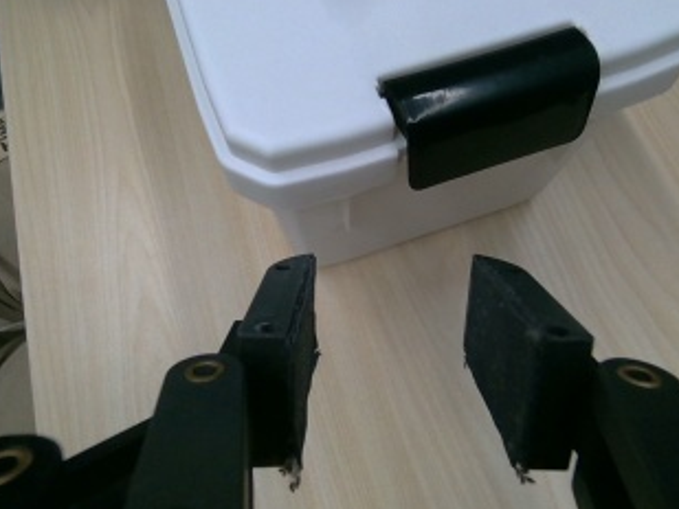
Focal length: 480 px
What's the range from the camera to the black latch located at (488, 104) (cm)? 14.9 centimetres
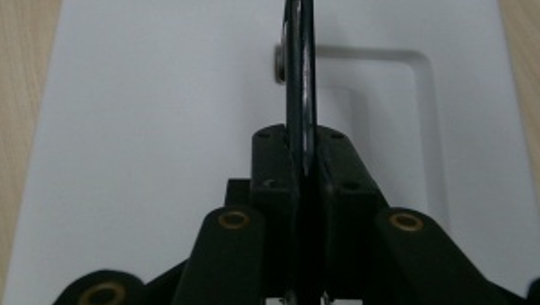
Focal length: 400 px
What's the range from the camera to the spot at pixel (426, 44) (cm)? 16.7 centimetres
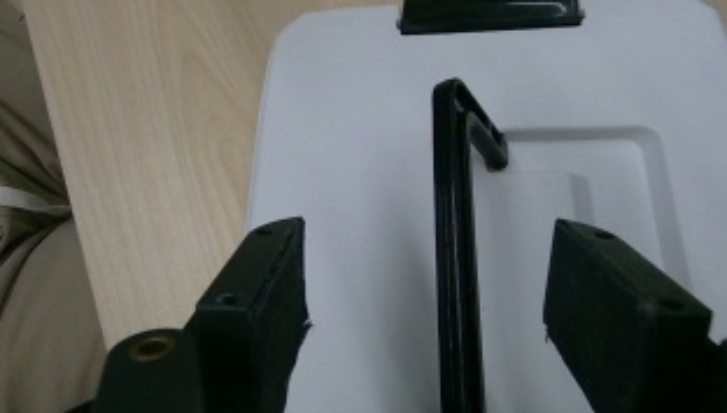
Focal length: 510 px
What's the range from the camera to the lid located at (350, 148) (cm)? 19.5 centimetres
